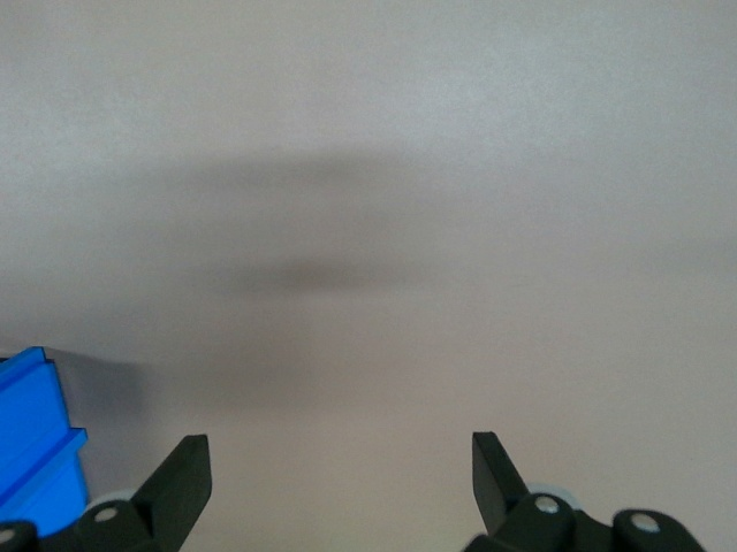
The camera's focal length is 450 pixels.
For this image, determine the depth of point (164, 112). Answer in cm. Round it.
44 cm
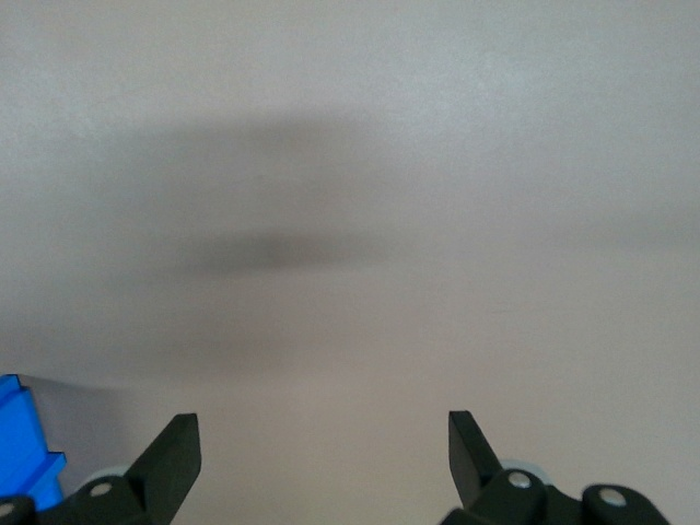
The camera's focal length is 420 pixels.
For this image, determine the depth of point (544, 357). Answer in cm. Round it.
47 cm
